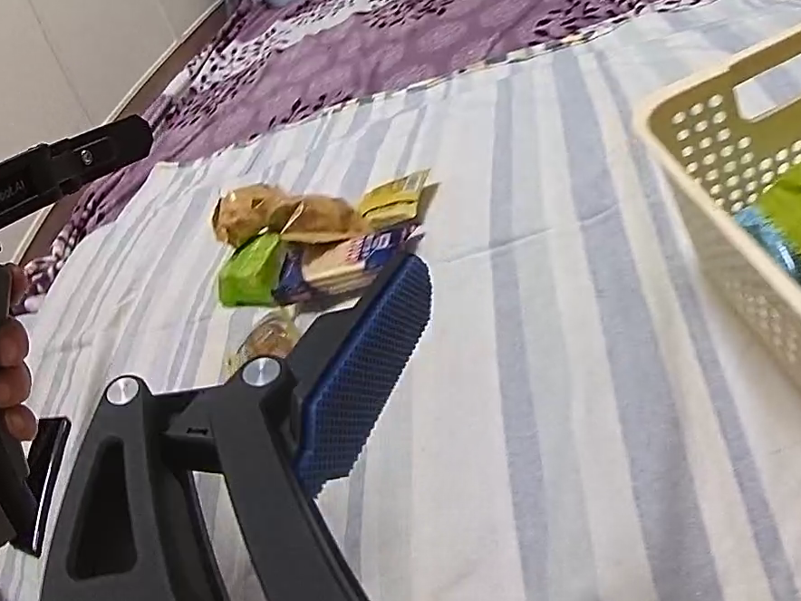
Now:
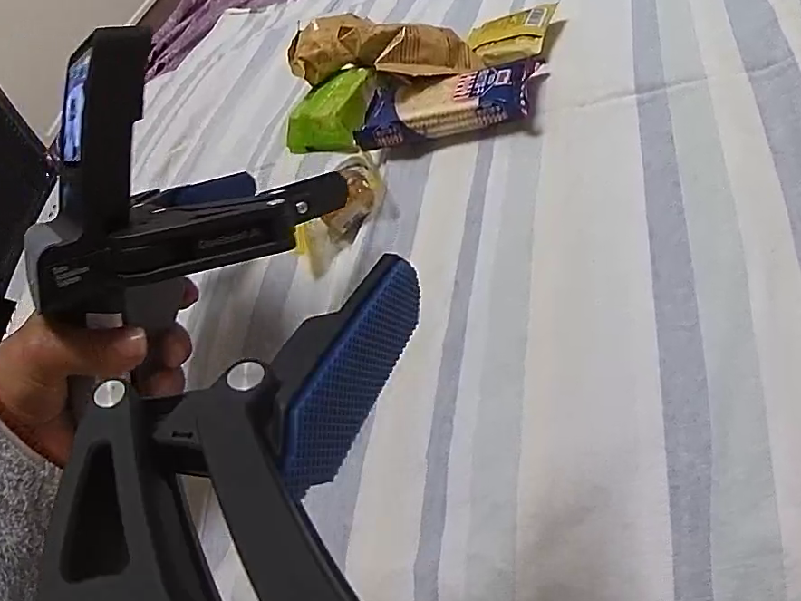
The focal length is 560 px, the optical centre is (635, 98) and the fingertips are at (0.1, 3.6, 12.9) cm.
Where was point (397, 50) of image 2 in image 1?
[298, 221]
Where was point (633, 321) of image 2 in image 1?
[487, 433]
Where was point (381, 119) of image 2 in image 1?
[291, 280]
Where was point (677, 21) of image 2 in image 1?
[527, 178]
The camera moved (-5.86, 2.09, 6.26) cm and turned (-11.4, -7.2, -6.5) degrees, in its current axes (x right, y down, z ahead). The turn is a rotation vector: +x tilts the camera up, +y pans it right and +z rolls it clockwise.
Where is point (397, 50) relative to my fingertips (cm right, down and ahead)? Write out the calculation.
Same point in image 1: (298, 221)
Lens distortion: too large to triangulate
Estimated depth: about 32.9 cm
Right of the camera: about -15.0 cm
Down from the camera: about -3.1 cm
From the fingertips = (right, down, depth) - fingertips = (-15.0, -3.1, 32.9) - (0.1, 3.6, 12.9) = (-15.1, -6.7, 20.0) cm
Between the fingers? no
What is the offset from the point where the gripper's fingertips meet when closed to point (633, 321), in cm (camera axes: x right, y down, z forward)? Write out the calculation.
Same point in image 1: (487, 433)
Lens distortion: too large to triangulate
Estimated depth: about 21.8 cm
Right of the camera: about -0.1 cm
Down from the camera: about 9.2 cm
From the fingertips = (right, down, depth) - fingertips = (-0.1, 9.2, 21.8) - (0.1, 3.6, 12.9) = (-0.2, 5.6, 8.9) cm
Between the fingers? no
